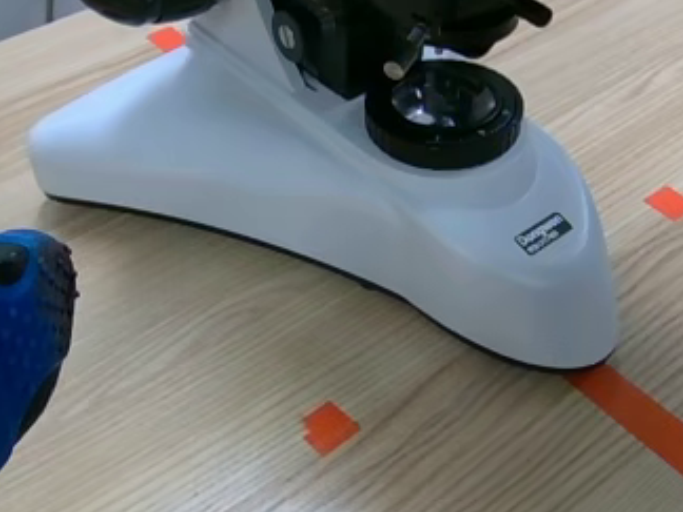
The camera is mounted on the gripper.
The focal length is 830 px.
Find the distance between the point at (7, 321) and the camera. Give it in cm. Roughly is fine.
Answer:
10 cm
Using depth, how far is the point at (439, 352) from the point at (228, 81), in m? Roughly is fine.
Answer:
0.16 m
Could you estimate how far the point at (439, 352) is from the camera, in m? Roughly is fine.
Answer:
0.35 m
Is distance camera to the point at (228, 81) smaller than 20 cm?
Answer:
no
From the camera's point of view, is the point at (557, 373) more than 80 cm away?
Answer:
no
